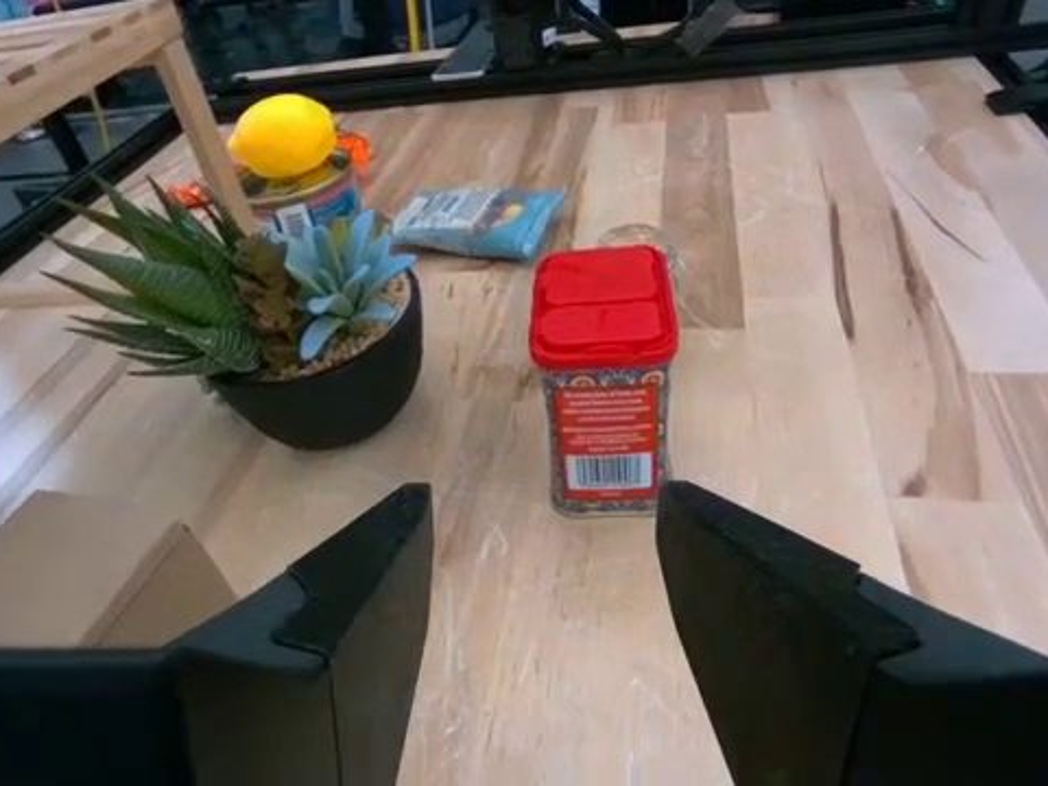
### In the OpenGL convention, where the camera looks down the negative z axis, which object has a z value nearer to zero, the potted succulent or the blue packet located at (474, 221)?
The potted succulent.

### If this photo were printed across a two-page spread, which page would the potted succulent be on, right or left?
Left.

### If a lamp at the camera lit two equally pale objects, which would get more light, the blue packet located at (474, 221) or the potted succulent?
The potted succulent.

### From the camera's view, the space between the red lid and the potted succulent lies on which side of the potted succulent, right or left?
Right.

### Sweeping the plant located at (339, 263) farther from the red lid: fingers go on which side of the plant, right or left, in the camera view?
Right.

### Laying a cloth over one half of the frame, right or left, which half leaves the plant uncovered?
Right.

